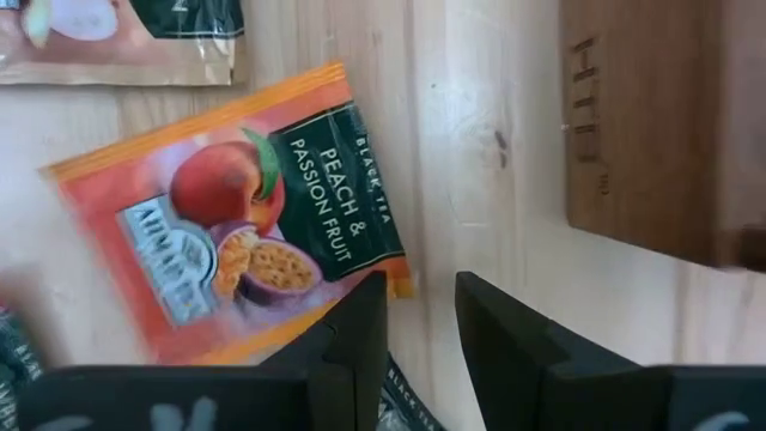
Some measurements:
**To line the hand up with the orange peach sachet located at <239, 228>, how far left or right, and how far up or down? (Unit: meters) Reply in plain English.**
To line the gripper up with the orange peach sachet located at <239, 228>, it should move 0.05 m left and 0.02 m up.

